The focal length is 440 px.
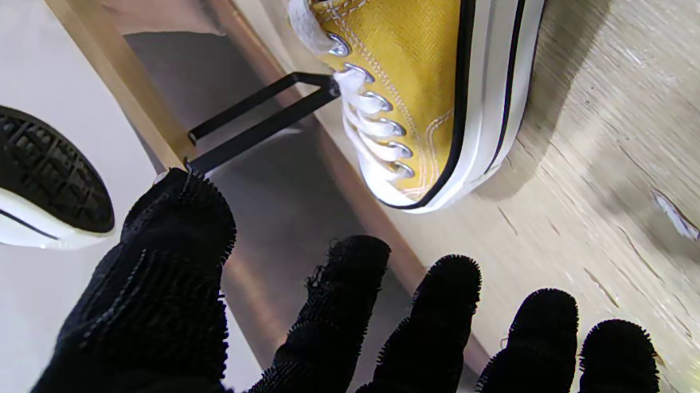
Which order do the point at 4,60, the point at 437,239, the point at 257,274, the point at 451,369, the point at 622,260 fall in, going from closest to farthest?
the point at 451,369, the point at 622,260, the point at 437,239, the point at 257,274, the point at 4,60

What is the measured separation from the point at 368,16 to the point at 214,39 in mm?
610

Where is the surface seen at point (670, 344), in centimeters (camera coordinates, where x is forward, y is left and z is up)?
(16.6, -12.4, -5.7)

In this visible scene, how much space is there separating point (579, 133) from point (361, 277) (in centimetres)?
9.1

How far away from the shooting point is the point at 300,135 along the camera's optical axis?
58.6 centimetres

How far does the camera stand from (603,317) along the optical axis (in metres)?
0.202

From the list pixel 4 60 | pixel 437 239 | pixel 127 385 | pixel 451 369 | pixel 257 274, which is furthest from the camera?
pixel 4 60

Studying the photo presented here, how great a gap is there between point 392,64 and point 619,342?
9.2cm

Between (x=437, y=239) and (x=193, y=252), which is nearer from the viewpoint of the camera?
(x=193, y=252)

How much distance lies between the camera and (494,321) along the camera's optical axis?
368mm

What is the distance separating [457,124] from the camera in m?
0.142

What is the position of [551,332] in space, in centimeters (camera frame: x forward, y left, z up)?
(10.9, -5.1, -3.4)

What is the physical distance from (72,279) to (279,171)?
277mm

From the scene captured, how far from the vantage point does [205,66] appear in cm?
63.0

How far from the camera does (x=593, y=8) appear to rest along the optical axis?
0.372 feet

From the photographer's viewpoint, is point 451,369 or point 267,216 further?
point 267,216

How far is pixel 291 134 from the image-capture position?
58.6 centimetres

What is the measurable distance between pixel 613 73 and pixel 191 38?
64.3 centimetres

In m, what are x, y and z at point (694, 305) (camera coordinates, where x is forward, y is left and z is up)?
(0.143, -0.115, -0.037)

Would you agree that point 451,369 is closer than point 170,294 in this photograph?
No

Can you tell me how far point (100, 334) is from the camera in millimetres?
62

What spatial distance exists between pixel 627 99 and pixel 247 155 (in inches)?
19.94

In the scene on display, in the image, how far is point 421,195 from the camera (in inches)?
7.54
